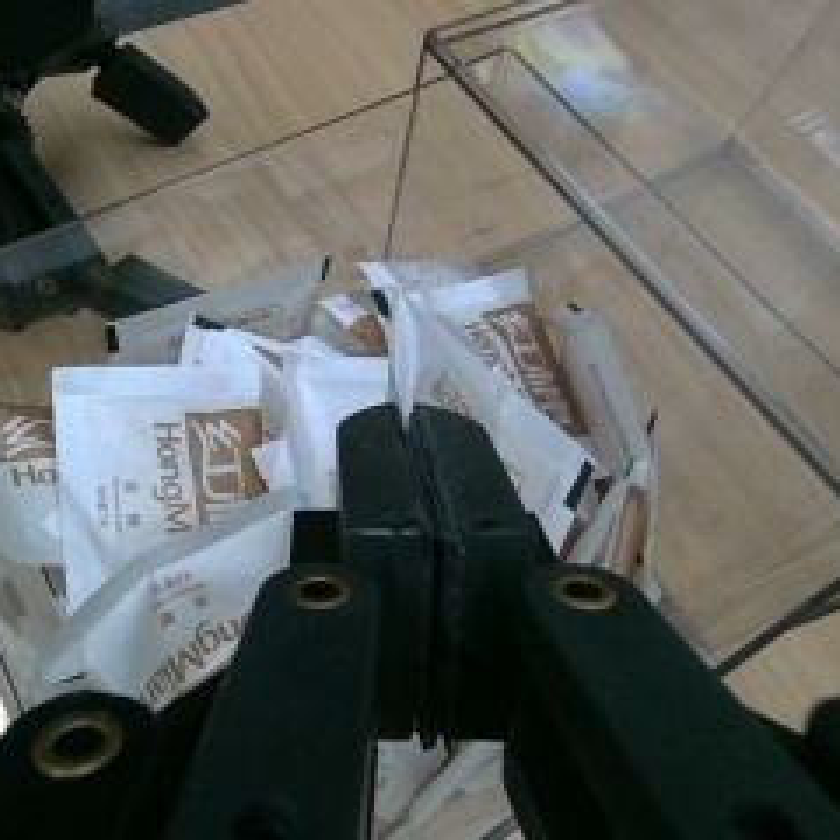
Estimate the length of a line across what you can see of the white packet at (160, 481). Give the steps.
Real size ≈ 4.4 cm
Edges: (63, 488), (258, 475)
Size in pixels = √((258 − 63)² + (488 − 475)²) = 195 px
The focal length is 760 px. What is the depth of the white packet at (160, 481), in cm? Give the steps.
Depth = focal length × real size / size in pixels = 760 × 4.4 / 195 = 17.1 cm
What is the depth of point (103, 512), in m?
0.17
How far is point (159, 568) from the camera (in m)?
0.15
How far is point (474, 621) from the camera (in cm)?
7.9
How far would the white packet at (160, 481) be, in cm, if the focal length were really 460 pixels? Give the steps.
Depth = focal length × real size / size in pixels = 460 × 4.4 / 195 = 10.4 cm
